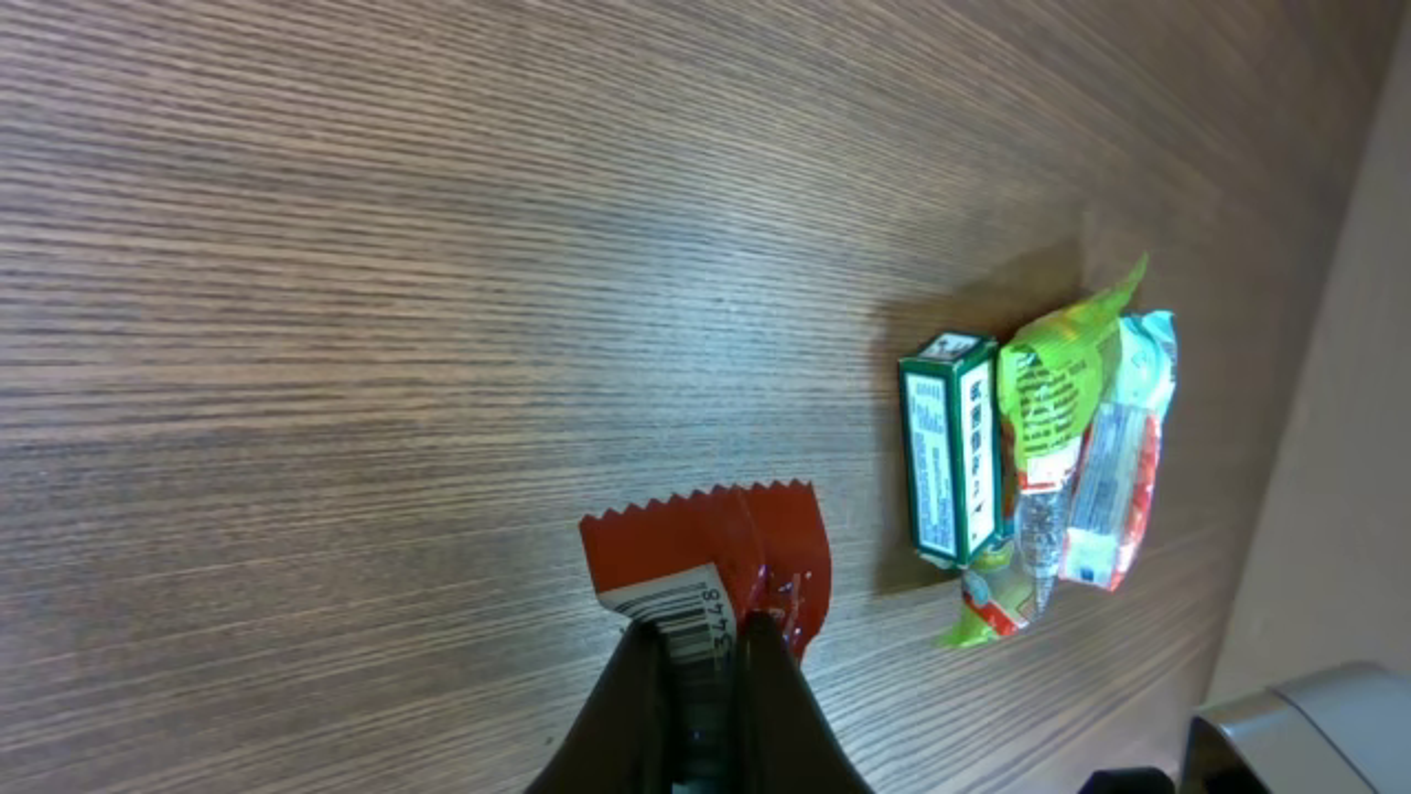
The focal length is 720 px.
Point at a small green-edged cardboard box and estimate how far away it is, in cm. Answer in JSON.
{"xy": [949, 373], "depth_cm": 27.3}
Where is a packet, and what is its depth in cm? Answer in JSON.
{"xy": [702, 559], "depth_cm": 8.8}
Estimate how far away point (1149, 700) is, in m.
0.602
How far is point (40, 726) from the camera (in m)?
0.147
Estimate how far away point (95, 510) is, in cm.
14.5
